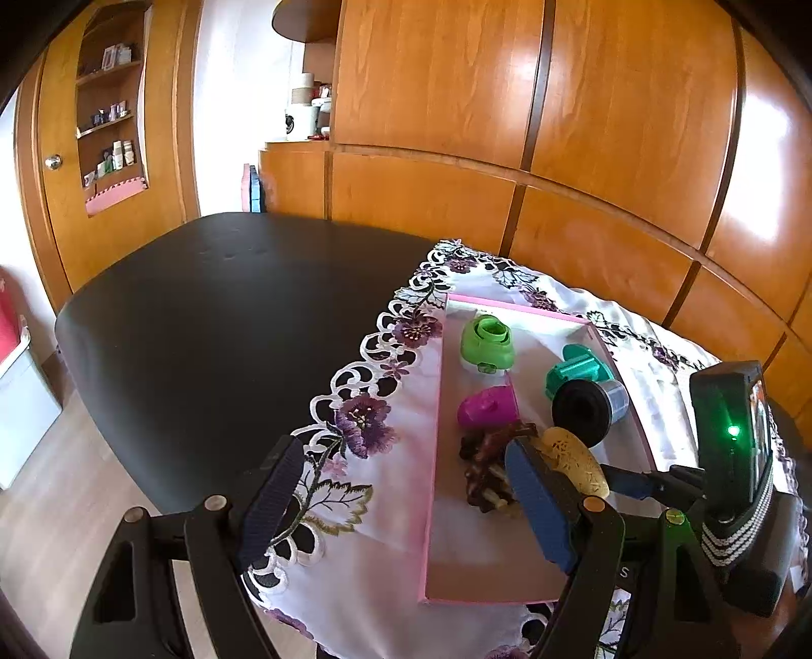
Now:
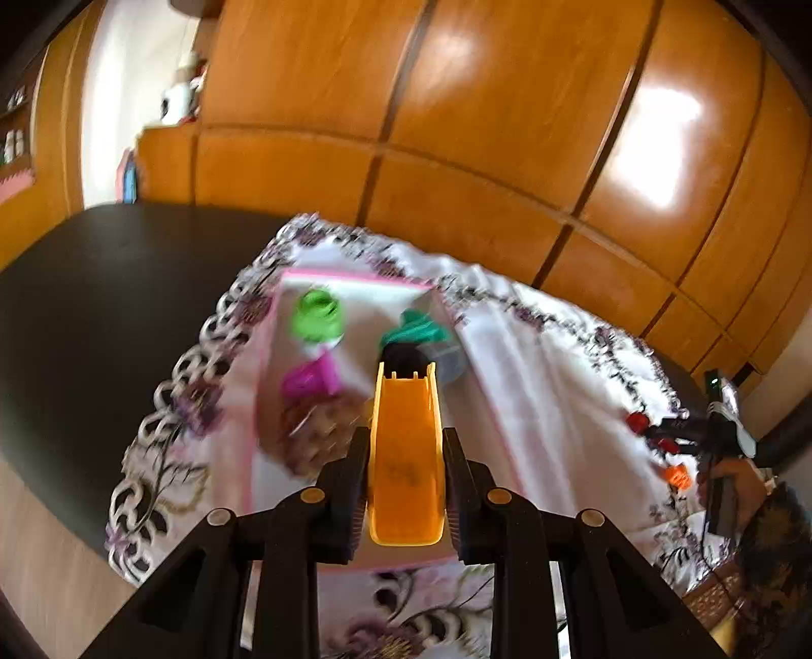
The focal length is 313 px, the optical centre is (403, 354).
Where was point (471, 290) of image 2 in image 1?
[615, 327]
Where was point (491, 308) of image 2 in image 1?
[633, 347]
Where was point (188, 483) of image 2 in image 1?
[345, 503]
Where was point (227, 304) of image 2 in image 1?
[386, 322]
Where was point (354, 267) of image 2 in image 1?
[510, 296]
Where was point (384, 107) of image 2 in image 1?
[523, 136]
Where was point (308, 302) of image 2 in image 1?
[481, 328]
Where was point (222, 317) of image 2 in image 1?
[382, 334]
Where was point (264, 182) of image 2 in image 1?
[406, 205]
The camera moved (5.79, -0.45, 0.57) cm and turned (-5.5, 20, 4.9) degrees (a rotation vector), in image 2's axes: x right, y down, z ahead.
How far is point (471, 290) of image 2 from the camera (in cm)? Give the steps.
In image 1: (615, 327)
Lens distortion: too large to triangulate
Estimated depth ≈ 46.4 cm
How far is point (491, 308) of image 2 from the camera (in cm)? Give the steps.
In image 1: (633, 347)
Lens distortion: too large to triangulate
Estimated depth ≈ 44.4 cm
